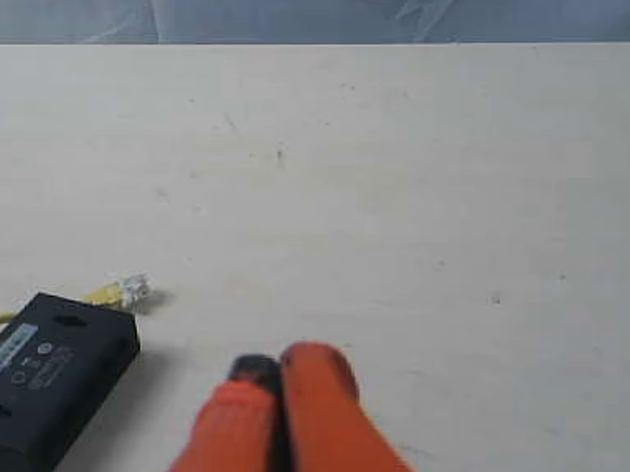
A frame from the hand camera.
The distance separating the box located at (30, 387) and the point at (86, 423) is roughly 0.031 meters.
The nearer to the camera, of the box located at (30, 387) and the point at (352, 159), is the box located at (30, 387).
Straight-line distance, the point at (197, 370) to the point at (14, 281): 0.129 meters.
From the lens, the point at (14, 281) is about 0.438 meters away.
Seen from the camera, the point at (197, 370) lies at a depth of 0.380 meters.
The point at (324, 266) appears at a camera distance of 0.440 meters.
